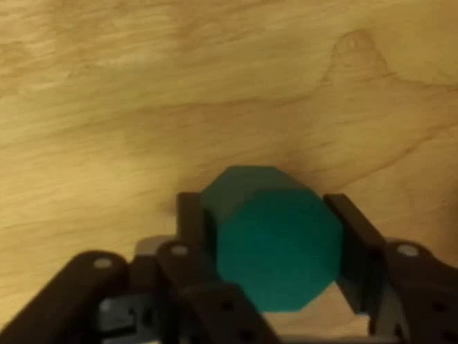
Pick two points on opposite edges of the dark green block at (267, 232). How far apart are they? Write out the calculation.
Actual size ≈ 5.0 cm
Edges: (219, 175), (319, 295)
Size in the image = √((319 - 219)² + (295 - 175)²) = 156 px
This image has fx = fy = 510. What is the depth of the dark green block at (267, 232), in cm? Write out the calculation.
Distance = focal length × actual size / size in the image = 510 × 5.0 / 156 = 16.3 cm
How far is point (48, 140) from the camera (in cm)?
17.2
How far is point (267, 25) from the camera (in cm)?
17.0
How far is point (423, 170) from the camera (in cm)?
18.6
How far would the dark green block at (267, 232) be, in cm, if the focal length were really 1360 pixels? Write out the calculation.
Distance = focal length × actual size / size in the image = 1360 × 5.0 / 156 = 43.6 cm
